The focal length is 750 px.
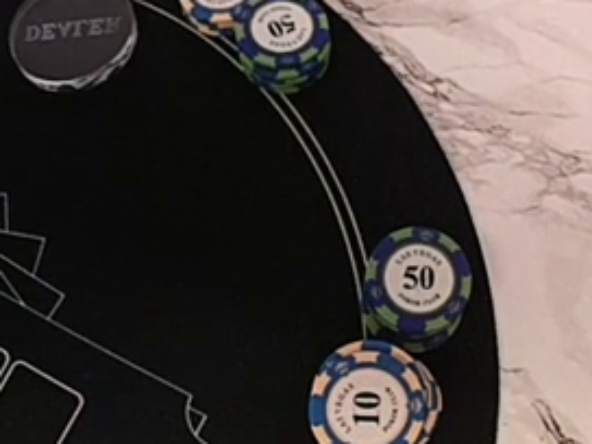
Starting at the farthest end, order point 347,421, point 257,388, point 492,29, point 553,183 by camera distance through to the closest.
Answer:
point 492,29
point 553,183
point 257,388
point 347,421

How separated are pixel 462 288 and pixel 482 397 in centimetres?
4.3

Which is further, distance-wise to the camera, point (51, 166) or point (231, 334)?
point (51, 166)

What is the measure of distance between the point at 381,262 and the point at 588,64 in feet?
0.479

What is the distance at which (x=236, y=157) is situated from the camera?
0.310 m

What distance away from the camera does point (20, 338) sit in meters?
0.283

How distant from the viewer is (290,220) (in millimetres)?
301

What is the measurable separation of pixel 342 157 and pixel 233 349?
90 mm

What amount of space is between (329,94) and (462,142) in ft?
0.199

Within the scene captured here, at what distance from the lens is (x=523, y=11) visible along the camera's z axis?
0.339 m

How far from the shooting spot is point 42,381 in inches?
10.92

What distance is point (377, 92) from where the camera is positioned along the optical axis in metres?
0.320

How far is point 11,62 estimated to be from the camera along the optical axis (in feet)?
1.073

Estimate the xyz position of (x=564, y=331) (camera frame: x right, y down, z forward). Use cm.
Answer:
(10.8, 4.5, 28.8)

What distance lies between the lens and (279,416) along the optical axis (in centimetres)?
27.4

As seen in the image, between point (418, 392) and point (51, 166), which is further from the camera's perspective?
point (51, 166)

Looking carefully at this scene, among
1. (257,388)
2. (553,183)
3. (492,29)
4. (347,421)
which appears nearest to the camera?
(347,421)

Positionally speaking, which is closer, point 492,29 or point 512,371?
point 512,371

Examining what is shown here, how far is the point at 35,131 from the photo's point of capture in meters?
0.315

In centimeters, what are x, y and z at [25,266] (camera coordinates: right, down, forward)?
(-11.0, 2.0, 29.4)

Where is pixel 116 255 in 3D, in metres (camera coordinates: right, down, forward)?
(-0.072, 0.014, 0.296)

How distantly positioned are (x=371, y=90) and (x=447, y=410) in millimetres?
138
